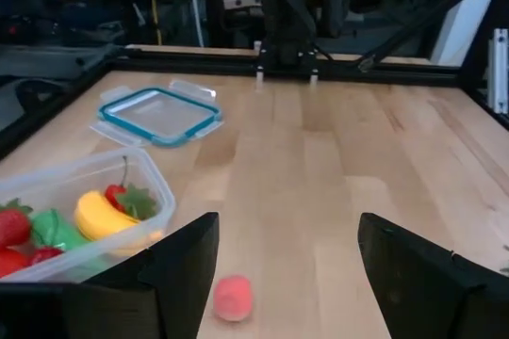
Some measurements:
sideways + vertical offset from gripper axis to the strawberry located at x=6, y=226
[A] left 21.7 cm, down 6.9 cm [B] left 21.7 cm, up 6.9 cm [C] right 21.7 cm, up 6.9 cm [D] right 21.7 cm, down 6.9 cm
[A]
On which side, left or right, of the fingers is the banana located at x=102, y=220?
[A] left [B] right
[A]
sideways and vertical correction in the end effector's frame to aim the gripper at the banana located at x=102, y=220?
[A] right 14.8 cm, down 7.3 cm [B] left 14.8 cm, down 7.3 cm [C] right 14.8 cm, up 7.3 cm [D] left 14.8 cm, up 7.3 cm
[B]
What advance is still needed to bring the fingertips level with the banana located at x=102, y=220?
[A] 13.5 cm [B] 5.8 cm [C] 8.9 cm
[A]
